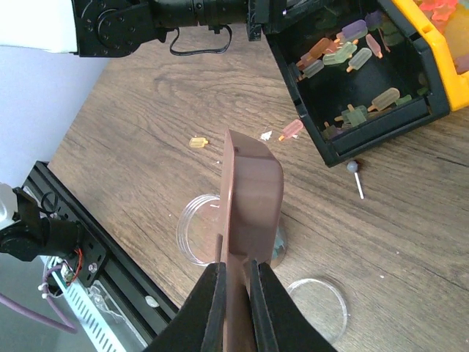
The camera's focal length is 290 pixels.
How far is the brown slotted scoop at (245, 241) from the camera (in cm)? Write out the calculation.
Real size ≈ 2.1 cm
Endpoints: (222, 240), (273, 244)
Size in pixels = √((273 - 222)² + (244 - 240)²) = 51 px
Distance from the camera = focal length · real size / size in pixels = 290 · 2.1 / 51 = 11.9 cm
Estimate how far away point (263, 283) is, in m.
0.076
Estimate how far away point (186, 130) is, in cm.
47.0
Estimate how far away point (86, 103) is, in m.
0.671
